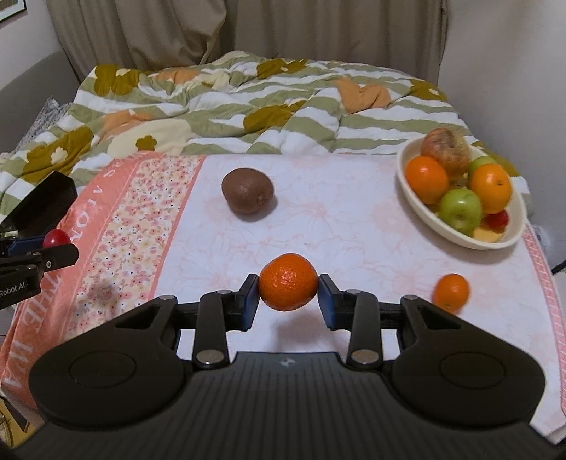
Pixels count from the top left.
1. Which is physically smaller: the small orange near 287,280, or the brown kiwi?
small orange
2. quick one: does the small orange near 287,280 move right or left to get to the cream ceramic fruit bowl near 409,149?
right
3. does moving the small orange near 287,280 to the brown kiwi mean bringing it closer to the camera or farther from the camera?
farther
